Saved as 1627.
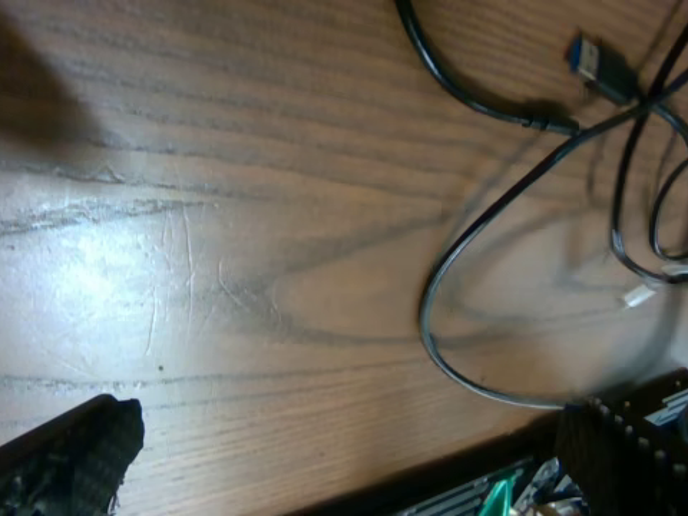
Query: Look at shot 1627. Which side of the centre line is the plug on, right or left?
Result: right
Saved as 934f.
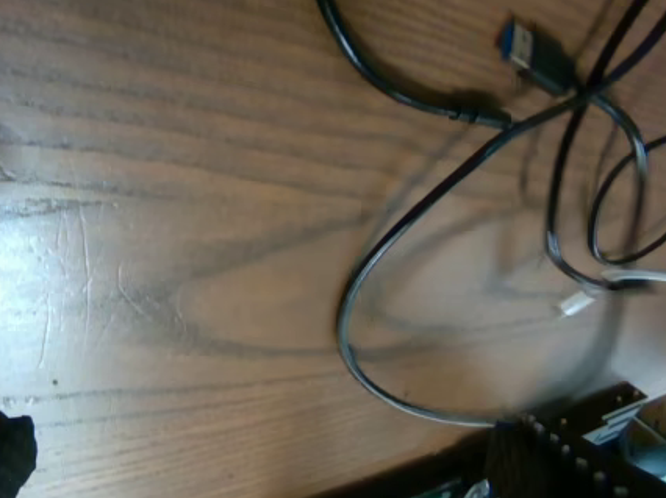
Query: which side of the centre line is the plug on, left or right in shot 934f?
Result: right
